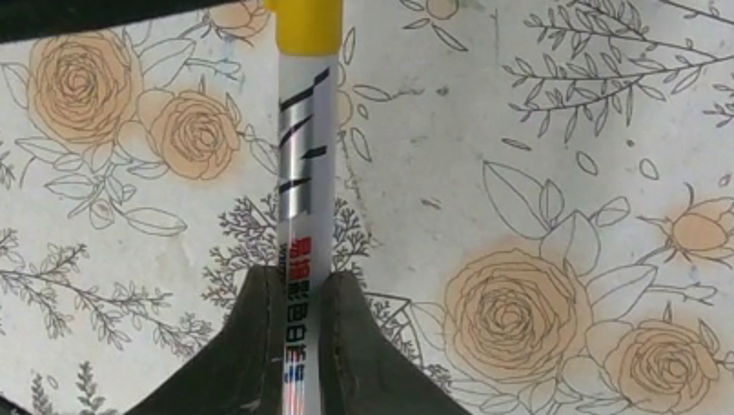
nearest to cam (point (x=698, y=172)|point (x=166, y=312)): Point (x=698, y=172)
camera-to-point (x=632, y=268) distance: 21.5 centimeters
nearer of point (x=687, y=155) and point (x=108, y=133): Point (x=687, y=155)
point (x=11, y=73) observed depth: 24.2 centimeters
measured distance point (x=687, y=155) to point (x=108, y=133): 16.6 centimeters
